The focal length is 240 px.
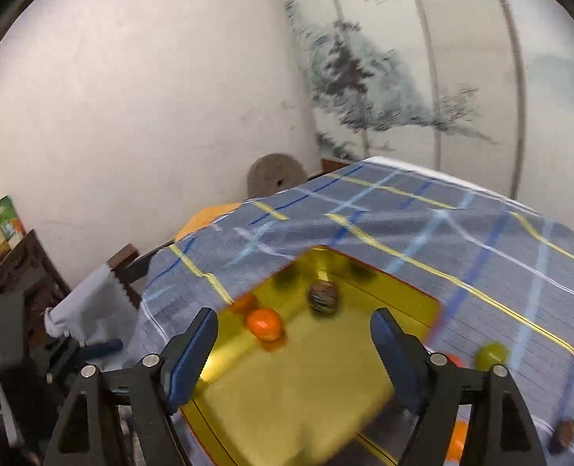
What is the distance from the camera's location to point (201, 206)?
160.1cm

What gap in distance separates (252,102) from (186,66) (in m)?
0.53

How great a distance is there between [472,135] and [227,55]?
148.4 cm

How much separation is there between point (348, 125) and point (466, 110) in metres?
0.83

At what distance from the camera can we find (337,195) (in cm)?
51.4

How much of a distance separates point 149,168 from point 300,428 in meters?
1.57

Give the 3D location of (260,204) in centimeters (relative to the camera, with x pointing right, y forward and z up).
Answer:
(-6.0, 54.3, 6.5)

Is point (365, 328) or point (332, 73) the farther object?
point (332, 73)

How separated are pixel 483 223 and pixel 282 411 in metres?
0.40

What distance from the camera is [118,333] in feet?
2.47

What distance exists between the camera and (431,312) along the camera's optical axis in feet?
0.64

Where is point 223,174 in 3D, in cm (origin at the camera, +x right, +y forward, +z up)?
(-43.9, 158.5, 41.0)

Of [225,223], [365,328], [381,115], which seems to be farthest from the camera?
[381,115]

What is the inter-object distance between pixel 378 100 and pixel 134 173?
4.967 ft

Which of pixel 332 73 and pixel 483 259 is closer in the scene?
pixel 483 259

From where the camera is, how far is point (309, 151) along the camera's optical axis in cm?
181.9

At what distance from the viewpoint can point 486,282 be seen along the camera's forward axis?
0.23 m

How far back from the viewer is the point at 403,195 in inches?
17.89

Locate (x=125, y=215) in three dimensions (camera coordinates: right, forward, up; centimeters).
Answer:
(-107.5, 133.4, 13.1)

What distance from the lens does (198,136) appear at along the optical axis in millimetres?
1401

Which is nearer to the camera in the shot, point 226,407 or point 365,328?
point 226,407

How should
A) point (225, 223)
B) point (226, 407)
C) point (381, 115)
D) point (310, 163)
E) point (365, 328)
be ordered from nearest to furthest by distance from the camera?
point (226, 407), point (365, 328), point (225, 223), point (381, 115), point (310, 163)

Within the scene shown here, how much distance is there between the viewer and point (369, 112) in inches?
47.28
